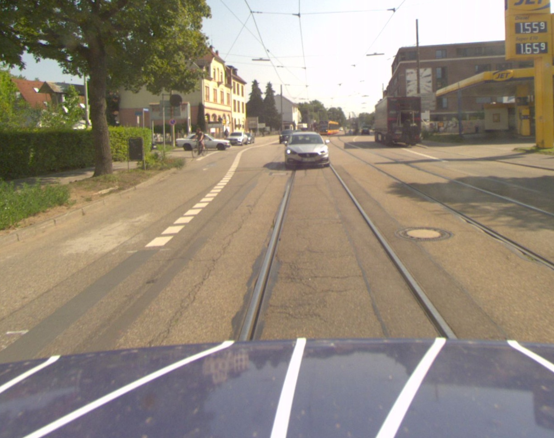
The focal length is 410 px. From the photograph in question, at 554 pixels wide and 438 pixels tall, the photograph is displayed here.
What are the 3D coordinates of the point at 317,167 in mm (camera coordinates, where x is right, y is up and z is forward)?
(1757, 2186, 17135)

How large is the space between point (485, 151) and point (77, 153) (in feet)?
69.4

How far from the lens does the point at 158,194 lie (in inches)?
473

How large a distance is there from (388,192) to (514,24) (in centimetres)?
1425

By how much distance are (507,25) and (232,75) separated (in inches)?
2289

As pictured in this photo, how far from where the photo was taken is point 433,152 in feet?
79.0

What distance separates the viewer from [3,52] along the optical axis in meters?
8.22

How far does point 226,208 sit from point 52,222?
3.31 m

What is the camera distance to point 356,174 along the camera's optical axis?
14.0m

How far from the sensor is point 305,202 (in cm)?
935

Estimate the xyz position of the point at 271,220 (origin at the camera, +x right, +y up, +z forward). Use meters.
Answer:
(-0.07, 0.01, 7.79)

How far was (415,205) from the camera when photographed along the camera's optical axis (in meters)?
8.54

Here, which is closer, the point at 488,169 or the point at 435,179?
the point at 435,179

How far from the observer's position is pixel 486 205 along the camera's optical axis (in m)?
8.21

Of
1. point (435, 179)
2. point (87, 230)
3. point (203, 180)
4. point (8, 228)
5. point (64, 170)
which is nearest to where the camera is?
point (8, 228)

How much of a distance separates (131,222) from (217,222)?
185 centimetres

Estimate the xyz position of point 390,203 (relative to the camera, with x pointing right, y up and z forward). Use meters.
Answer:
(2.47, 0.36, 8.79)

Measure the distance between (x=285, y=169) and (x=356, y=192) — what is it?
6797 mm

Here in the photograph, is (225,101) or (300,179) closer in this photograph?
(300,179)

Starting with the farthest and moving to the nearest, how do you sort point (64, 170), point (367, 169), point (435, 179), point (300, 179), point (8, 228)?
point (64, 170)
point (367, 169)
point (300, 179)
point (435, 179)
point (8, 228)

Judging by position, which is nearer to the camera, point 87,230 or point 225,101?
point 87,230

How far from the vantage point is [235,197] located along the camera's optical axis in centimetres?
1033

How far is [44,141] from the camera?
594 inches
